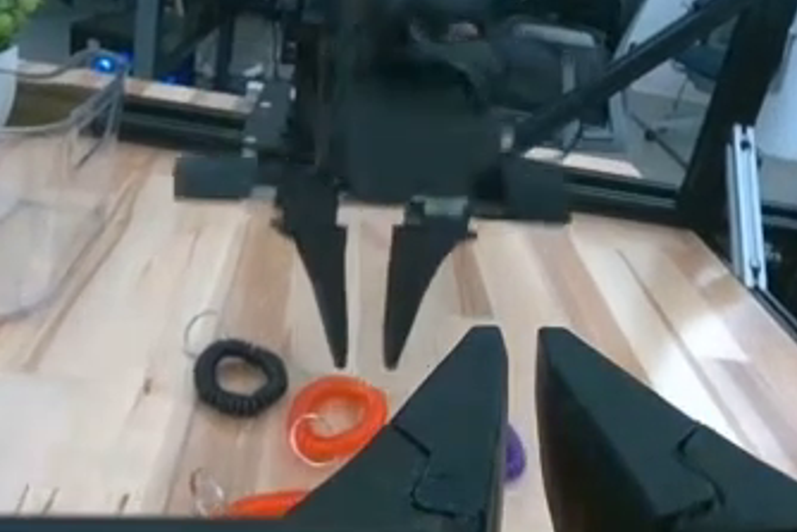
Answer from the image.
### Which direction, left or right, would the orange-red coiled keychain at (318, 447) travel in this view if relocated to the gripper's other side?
right

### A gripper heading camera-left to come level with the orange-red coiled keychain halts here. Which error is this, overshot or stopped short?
stopped short

